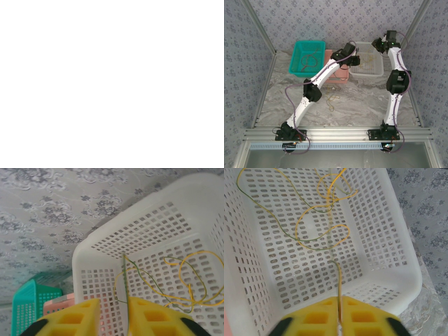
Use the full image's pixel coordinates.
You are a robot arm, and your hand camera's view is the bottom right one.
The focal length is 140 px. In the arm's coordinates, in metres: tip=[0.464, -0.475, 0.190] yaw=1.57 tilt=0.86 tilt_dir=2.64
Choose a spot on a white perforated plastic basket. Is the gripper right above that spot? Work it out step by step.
White perforated plastic basket: at (381, 238)
Spot straight below the gripper: (293, 297)
Offset right in the picture ≈ 0.147 m
Offset up in the picture ≈ 0.108 m
Picture right, in the arm's axes = (cos(yaw), sin(yaw)) = (cos(1.57), sin(1.57)) = (0.001, 1.000)
Picture up, in the arm's axes = (-sin(yaw), cos(yaw)) = (-1.000, 0.001)
Move = offset right × picture right + offset up × picture up = 0.147 × (0.001, 1.000) + 0.108 × (-1.000, 0.001) = (-0.108, 0.147) m
New position = tip + move = (0.464, -0.475) + (-0.108, 0.147) = (0.356, -0.328) m
Length of the move = √((-0.108)² + 0.147²) = 0.182 m
Lined up (within 0.02 m)? 0.182 ≥ 0.02, so no
